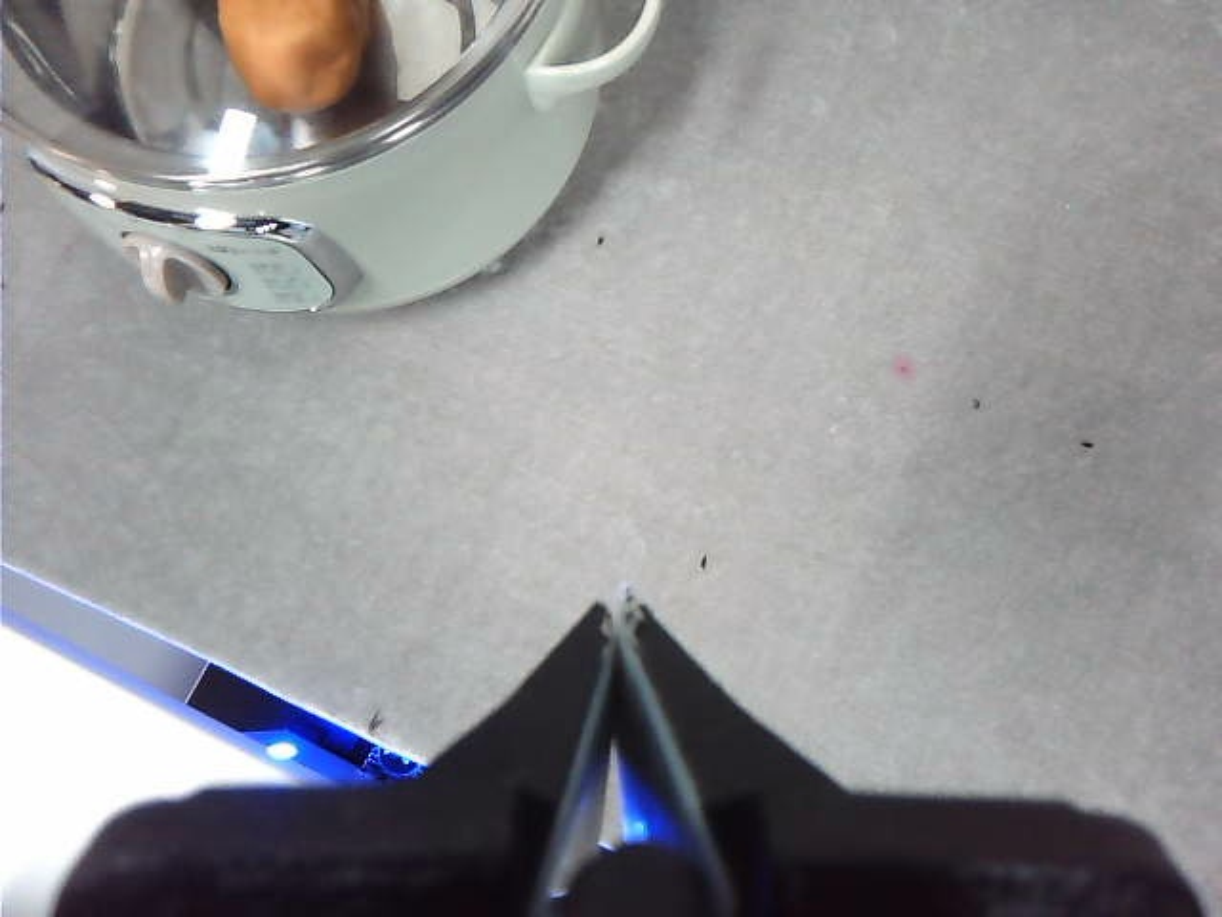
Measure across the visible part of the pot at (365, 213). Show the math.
Actual size ≈ 21.2 cm
Edge pixels: (23, 156), (579, 156)
Size in pixels = 579 - 23 = 556 px
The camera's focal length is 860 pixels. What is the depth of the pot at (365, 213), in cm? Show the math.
Depth = focal length · actual size / size in pixels = 860 · 21.2 / 556 = 32.8 cm
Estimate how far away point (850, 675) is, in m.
0.39
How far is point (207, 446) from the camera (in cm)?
41.2
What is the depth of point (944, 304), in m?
0.42
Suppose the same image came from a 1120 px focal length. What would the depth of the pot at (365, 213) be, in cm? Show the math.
Depth = focal length · actual size / size in pixels = 1120 · 21.2 / 556 = 42.7 cm
